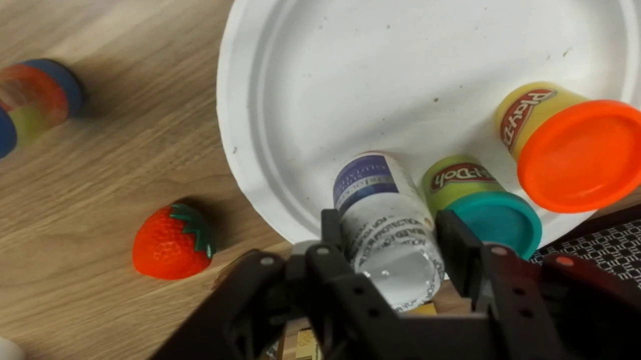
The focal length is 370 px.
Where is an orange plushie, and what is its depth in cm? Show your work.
Pixel: (168, 245)
Endpoints: (132, 259), (209, 228)
Span in the image = √((209 − 132)² + (259 − 228)²) = 83 px
Actual span ≈ 4.8 cm
Depth = focal length × actual span ÷ span in the image = 370 × 4.8 ÷ 83 = 21.4 cm
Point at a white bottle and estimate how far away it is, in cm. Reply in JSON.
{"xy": [384, 220], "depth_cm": 14.9}
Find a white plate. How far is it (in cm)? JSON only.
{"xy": [390, 75], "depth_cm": 18.9}
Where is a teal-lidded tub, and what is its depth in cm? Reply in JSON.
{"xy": [496, 220], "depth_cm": 17.2}
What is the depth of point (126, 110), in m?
0.206
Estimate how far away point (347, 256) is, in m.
0.151
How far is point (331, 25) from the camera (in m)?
0.176
